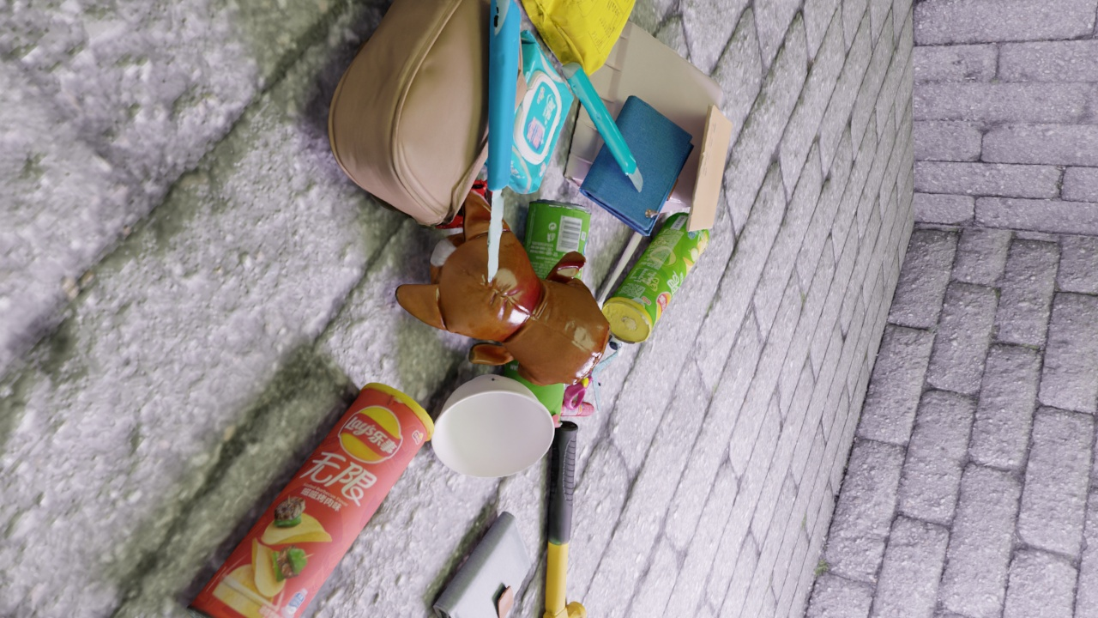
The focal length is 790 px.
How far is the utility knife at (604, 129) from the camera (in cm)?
85.3
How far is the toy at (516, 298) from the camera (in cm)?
72.6
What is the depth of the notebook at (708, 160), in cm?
100.0
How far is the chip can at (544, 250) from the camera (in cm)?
84.0
